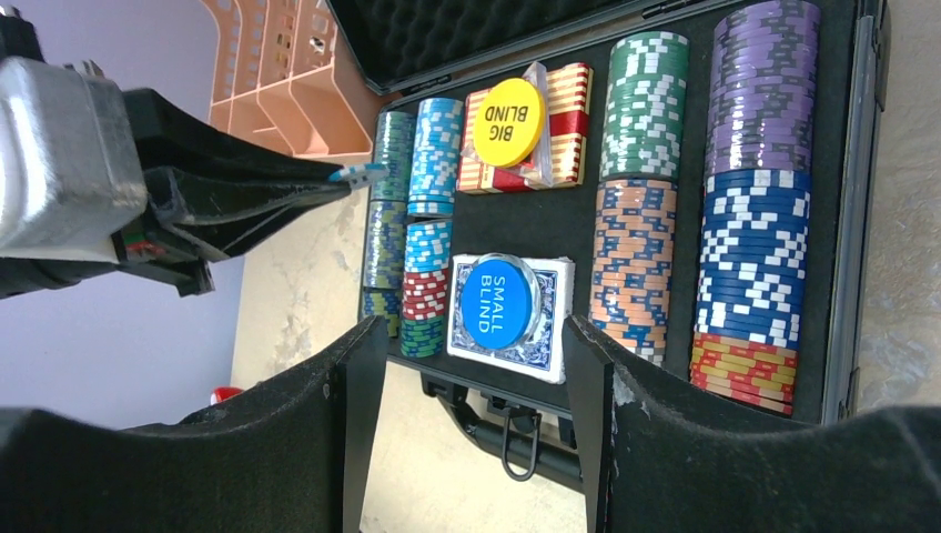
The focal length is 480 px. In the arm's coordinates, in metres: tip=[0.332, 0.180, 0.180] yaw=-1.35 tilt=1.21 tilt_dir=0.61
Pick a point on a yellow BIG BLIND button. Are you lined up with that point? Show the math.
Yellow BIG BLIND button: pixel (511, 113)
Spot straight below the gripper: (632, 329)
Error right in the image ≈ -0.057 m
Error up in the image ≈ 0.120 m
Image right, in the arm's axes = (cos(yaw), sin(yaw)) = (cos(-1.35), sin(-1.35)) = (0.219, -0.976)
Image up, in the arm's axes = (-sin(yaw), cos(yaw)) = (0.976, 0.219)
Move = error right × image right + error up × image up = -0.057 × (0.219, -0.976) + 0.120 × (0.976, 0.219) = (0.105, 0.082) m
Goal = tip + move = (0.332, 0.180) + (0.105, 0.082) = (0.437, 0.262) m
Distance to move = √(0.105² + 0.082²) = 0.133 m
Lined up (within 0.02 m)? 0.133 ≥ 0.02, so no
